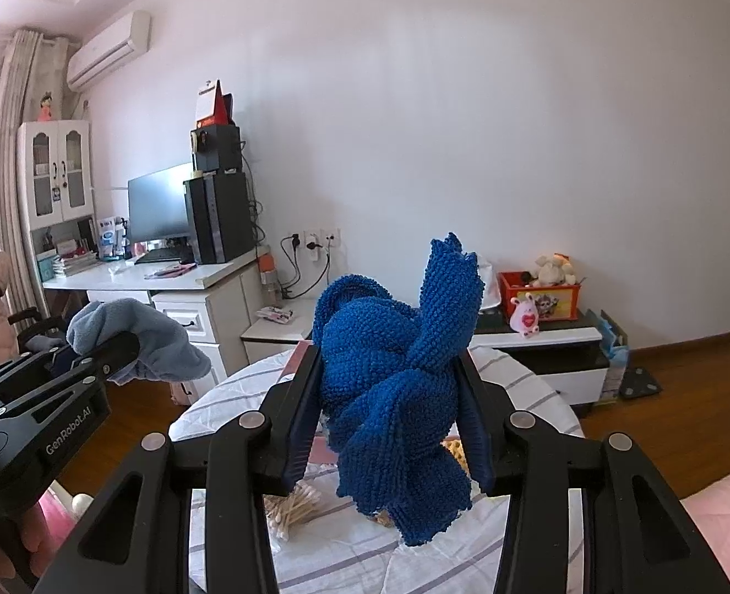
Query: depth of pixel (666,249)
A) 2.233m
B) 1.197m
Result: B
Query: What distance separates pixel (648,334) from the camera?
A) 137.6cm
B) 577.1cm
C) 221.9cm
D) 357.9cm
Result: A
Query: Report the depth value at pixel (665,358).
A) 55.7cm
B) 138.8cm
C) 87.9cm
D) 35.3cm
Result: B
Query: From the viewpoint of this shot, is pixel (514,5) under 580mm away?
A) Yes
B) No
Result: B
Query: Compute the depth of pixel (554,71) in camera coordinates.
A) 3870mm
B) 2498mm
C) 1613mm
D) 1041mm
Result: D
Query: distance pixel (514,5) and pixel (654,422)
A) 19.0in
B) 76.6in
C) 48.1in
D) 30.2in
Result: B
